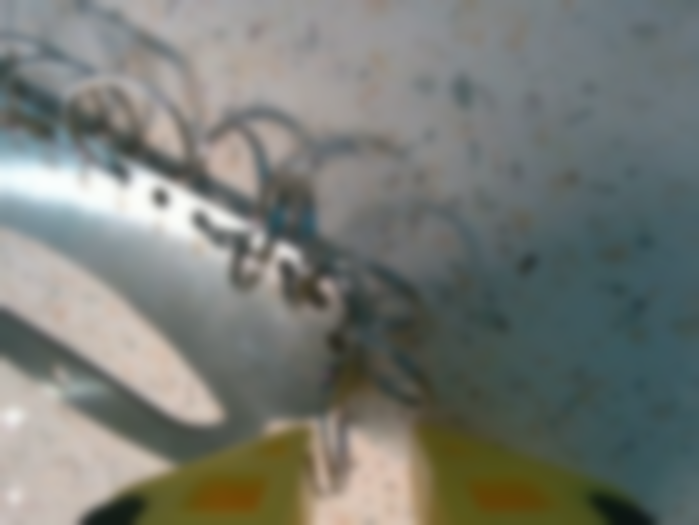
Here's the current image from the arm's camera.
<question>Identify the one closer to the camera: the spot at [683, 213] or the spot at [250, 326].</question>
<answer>The spot at [683, 213] is closest.</answer>
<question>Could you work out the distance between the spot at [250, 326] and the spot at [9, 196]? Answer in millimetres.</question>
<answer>Best guess: 70 mm.</answer>
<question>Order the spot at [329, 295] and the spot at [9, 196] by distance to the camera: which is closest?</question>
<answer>It's the spot at [329, 295].</answer>
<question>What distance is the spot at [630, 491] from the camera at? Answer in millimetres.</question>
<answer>The depth is 81 mm.</answer>
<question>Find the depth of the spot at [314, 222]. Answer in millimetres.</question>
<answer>Around 83 mm.</answer>
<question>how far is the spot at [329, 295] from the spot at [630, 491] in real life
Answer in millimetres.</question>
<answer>Just about 65 mm.</answer>
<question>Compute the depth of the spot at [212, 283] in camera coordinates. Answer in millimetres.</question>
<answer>Estimated at 98 mm.</answer>
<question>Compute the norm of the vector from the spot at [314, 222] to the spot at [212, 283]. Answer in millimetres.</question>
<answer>Just about 30 mm.</answer>
